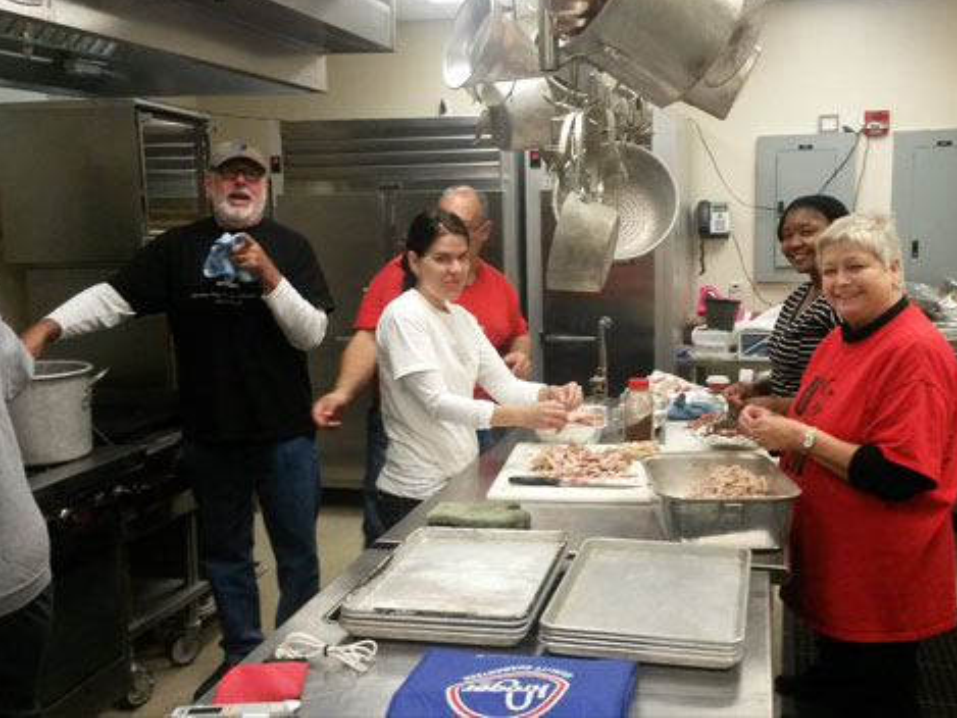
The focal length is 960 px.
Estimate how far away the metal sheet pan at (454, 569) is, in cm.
154.2
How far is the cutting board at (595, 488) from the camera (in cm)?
216.6
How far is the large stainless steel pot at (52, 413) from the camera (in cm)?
254.3
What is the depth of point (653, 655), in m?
1.292
